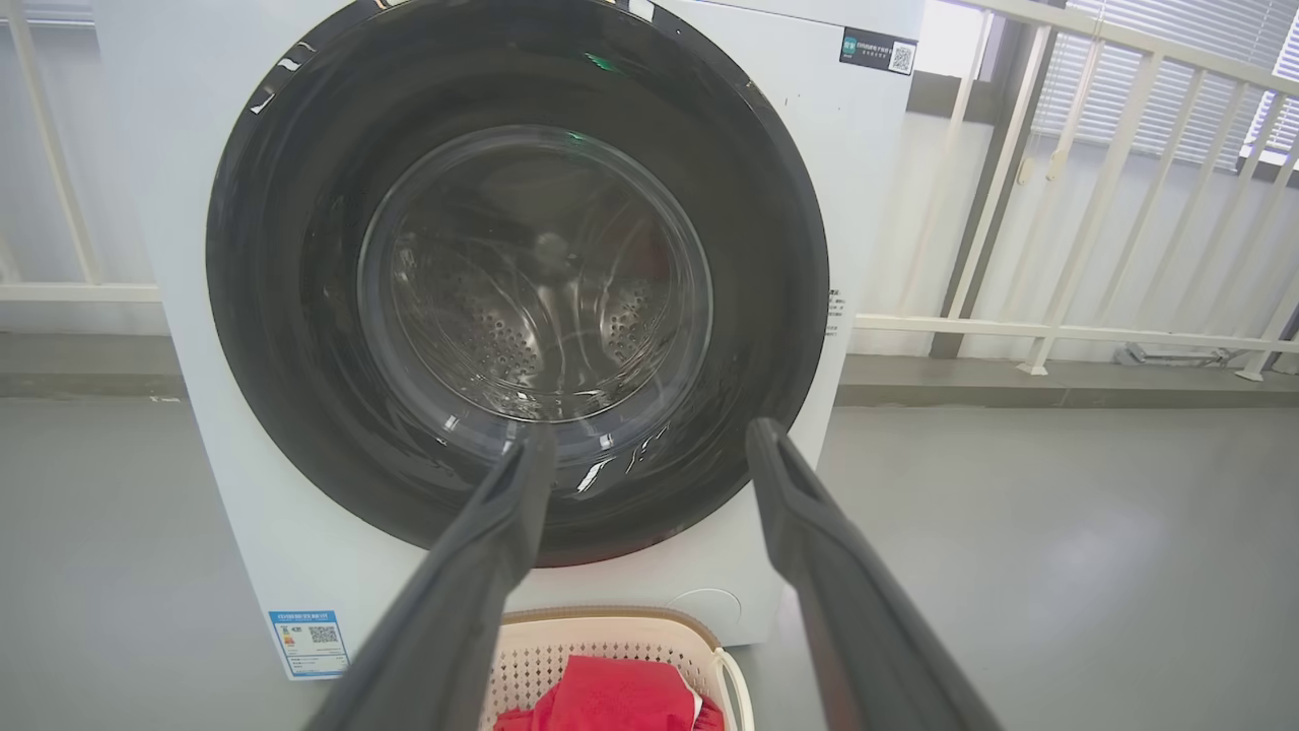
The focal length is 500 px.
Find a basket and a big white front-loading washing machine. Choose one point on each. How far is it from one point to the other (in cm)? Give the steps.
Basket: at (633, 633), depth ≈ 52.5 cm
Big white front-loading washing machine: at (511, 206), depth ≈ 40.8 cm
Difference across the image ≈ 43.1 cm
Depth difference = 52.5 − 40.8 = 11.7 cm
Total distance = √(difference across the image² + depth difference²) = √(43.1² + 11.7²) = 44.7 cm
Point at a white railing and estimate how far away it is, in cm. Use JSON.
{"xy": [1143, 250], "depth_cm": 145.4}
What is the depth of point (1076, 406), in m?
1.48
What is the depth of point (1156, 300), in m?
1.53
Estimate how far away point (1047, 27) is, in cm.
116.8
